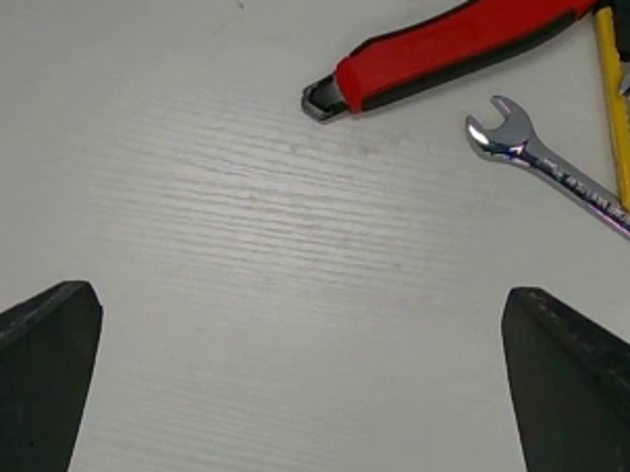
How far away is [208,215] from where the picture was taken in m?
0.39

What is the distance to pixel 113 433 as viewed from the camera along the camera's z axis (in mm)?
367

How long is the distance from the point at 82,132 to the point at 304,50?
4.66 inches

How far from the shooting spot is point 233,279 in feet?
1.26

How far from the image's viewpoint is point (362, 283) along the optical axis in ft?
1.25

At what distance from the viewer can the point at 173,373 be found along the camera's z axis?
373 millimetres

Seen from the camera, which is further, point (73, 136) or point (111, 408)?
point (73, 136)

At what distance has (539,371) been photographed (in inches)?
4.99

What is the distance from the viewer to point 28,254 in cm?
38.8

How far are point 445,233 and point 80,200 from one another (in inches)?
6.96

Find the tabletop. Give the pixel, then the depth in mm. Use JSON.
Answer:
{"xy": [194, 323], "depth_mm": 379}

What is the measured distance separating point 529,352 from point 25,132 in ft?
1.09

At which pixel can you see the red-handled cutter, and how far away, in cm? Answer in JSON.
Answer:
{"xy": [470, 32], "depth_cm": 39.3}

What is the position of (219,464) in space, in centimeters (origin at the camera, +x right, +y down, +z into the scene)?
(-4.2, 10.1, 36.3)

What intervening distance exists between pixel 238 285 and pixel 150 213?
0.06 meters

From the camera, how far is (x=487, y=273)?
0.38 meters

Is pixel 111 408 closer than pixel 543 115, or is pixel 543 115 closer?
pixel 111 408

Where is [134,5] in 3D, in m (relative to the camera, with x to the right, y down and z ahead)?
(-0.094, -0.120, 0.420)
